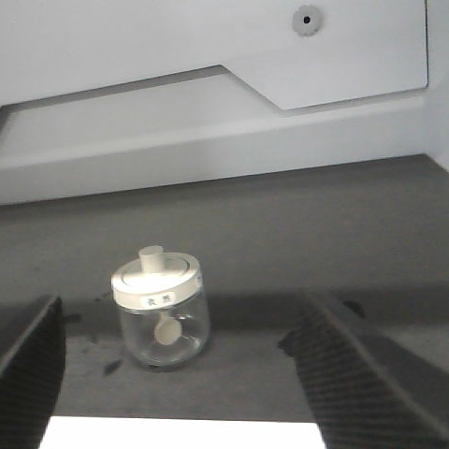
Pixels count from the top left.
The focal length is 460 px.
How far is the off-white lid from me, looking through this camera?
Around 0.396 m
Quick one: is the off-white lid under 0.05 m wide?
No
